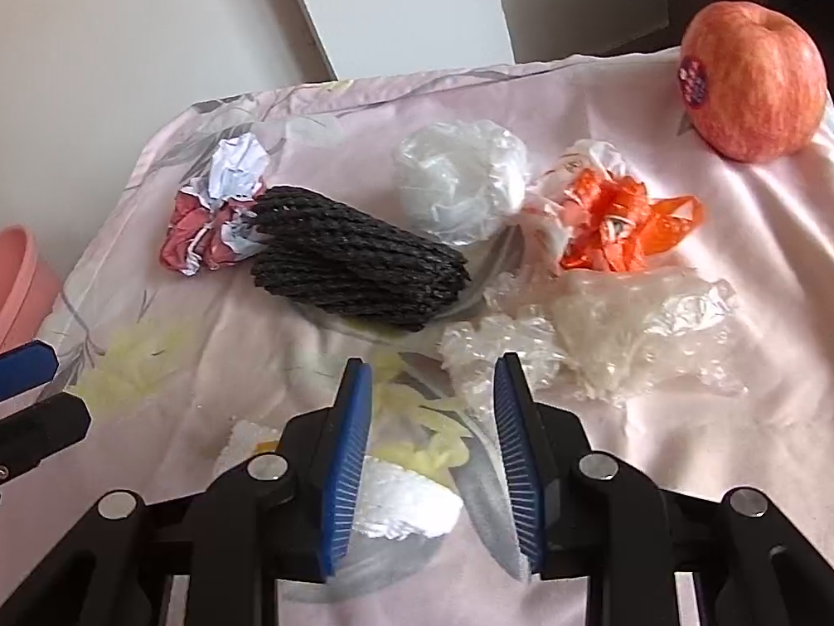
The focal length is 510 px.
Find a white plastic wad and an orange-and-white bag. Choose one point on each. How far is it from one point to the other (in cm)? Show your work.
White plastic wad: at (463, 183), depth: about 20.6 cm
Orange-and-white bag: at (620, 216), depth: about 17.6 cm
Offset in the image plane: about 5.7 cm
Depth offset = 20.6 - 17.6 = 3.0 cm
Straight-line distance = sqrt(offset in the image plane^2 + depth offset^2) = sqrt(5.7^2 + 3.0^2) = 6.4 cm
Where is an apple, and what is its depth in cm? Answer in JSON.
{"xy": [757, 92], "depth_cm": 18.5}
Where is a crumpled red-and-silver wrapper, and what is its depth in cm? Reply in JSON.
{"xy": [218, 225], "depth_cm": 26.5}
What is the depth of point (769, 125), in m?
0.19
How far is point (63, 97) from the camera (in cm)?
60.7
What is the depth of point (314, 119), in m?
0.35
